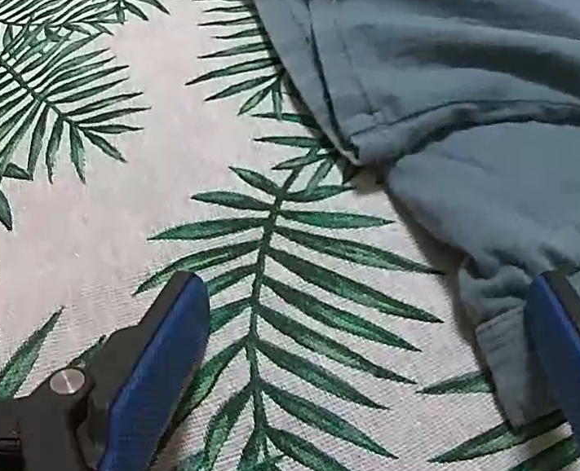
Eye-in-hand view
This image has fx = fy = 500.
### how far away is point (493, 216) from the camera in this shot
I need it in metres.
About 0.133 metres

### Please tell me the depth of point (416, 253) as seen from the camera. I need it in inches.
About 5.4 inches

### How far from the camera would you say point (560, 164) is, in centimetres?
About 14.4 centimetres

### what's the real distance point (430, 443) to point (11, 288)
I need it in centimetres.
About 11.6 centimetres

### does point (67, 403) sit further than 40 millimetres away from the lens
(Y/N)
Y

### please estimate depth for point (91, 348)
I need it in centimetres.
About 11.9 centimetres

